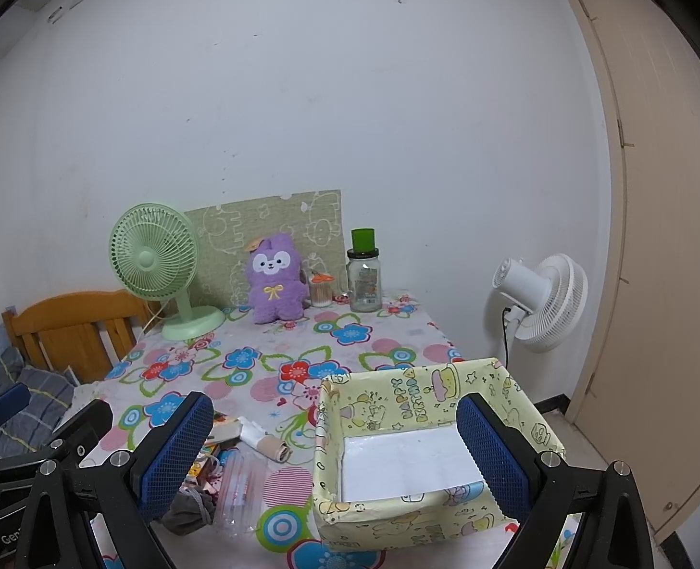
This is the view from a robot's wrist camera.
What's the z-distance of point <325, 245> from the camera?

77.9 cm.

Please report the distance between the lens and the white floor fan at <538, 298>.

67.9 cm.

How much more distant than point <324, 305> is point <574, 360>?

28.5 cm.

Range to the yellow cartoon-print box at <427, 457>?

27.6 cm.

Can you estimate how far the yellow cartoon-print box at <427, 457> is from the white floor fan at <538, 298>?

60.2 cm.

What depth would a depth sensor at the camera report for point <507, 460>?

6.5 cm.

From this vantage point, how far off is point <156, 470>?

5.5 cm.

